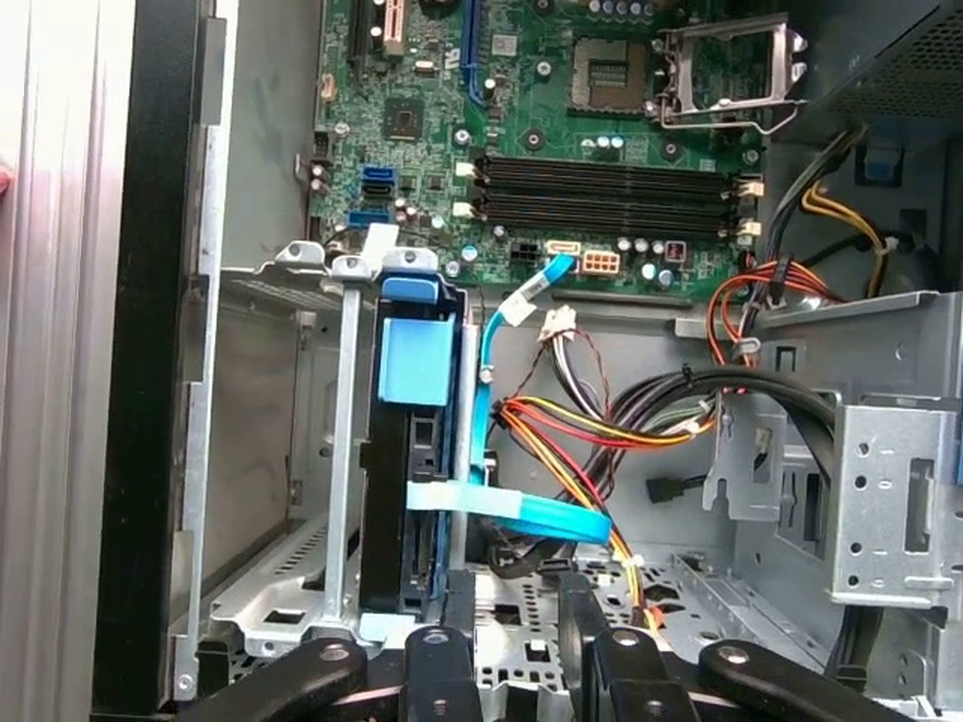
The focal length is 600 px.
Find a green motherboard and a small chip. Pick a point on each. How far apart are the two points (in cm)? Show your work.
Green motherboard: pixel (536, 124), depth ≈ 32.4 cm
Small chip: pixel (503, 44), depth ≈ 32.5 cm
Gap in the image plane ≈ 4.8 cm
Depth gap = 32.5 - 32.4 = 0.1 cm
Distance = sqrt(gap in the image plane^2 + depth gap^2) = sqrt(4.8^2 + 0.1^2) = 4.8 cm
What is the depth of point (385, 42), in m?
0.311
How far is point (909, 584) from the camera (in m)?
0.178
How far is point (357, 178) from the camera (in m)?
0.324
